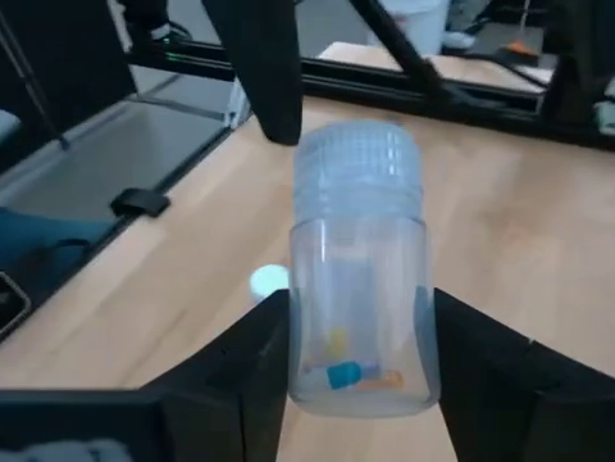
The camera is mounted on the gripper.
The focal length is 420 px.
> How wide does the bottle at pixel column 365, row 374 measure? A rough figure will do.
Roughly 3 cm
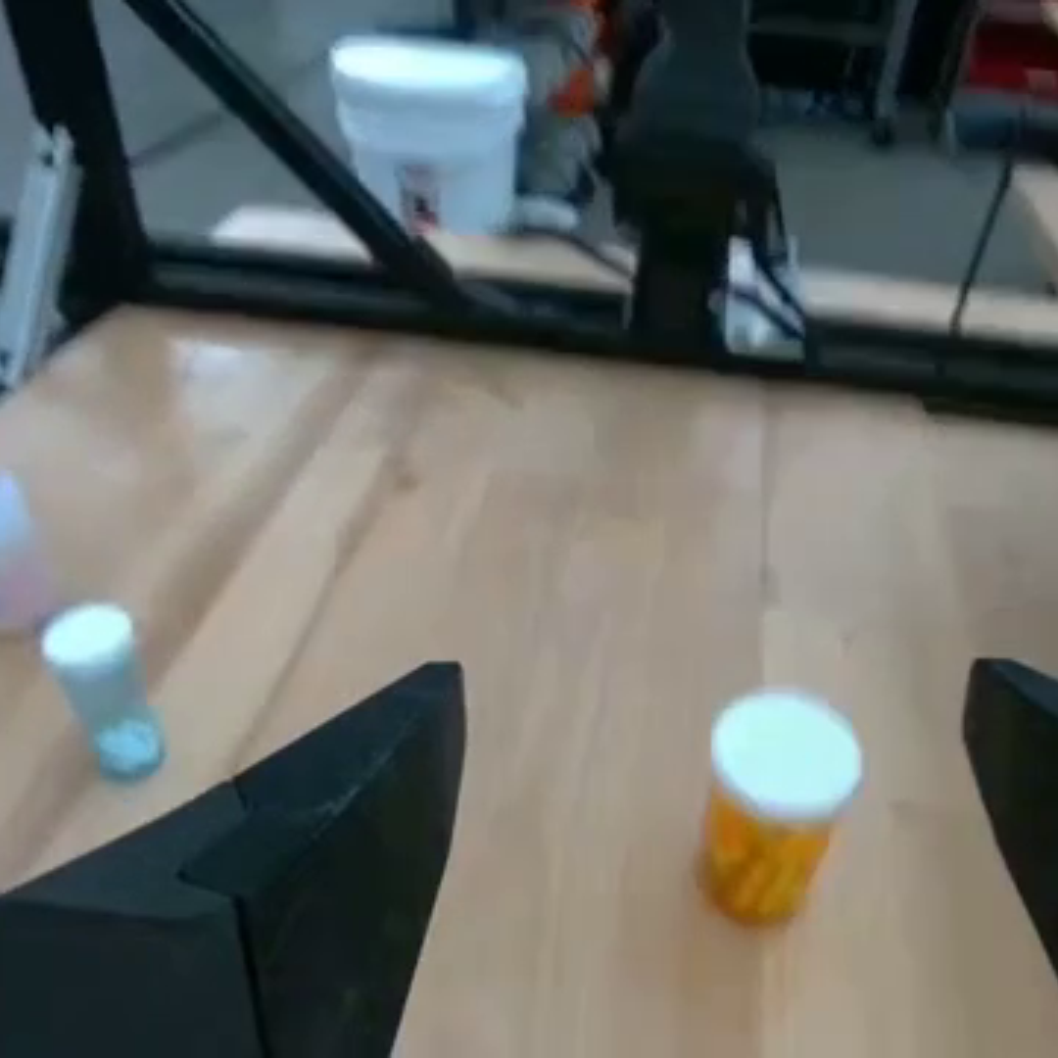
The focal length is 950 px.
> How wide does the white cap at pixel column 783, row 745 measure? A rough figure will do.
Roughly 4 cm
